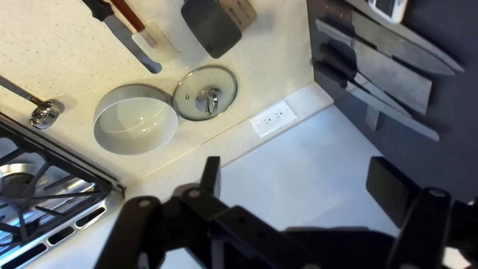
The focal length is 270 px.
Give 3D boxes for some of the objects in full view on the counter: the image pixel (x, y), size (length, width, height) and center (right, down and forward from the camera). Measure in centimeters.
white bowl: [132, 119], [17.4, 16.8, 5.3], [-23.9, -3.4, 62.3] cm
glass pot lid: [205, 92], [16.3, 14.4, 2.3], [-8.1, -9.9, 67.9] cm

